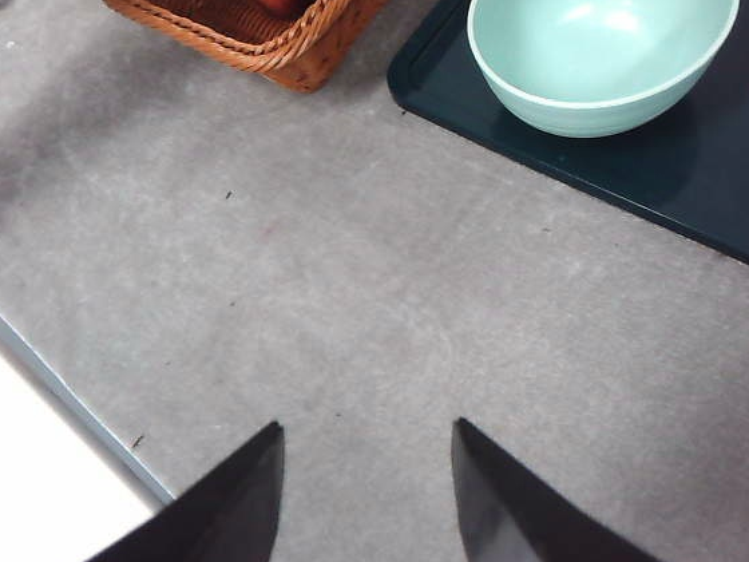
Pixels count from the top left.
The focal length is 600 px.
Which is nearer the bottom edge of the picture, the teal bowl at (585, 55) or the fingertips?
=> the fingertips
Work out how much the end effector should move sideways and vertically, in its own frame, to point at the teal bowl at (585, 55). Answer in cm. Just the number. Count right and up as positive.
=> [12.4, 7.5]
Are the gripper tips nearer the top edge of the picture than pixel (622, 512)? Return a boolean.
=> true
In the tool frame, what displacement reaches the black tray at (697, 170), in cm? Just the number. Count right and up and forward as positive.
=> [16.4, 2.1, 19.7]
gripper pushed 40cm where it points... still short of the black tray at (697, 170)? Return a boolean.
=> false
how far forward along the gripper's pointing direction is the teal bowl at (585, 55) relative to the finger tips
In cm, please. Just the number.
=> 26.4
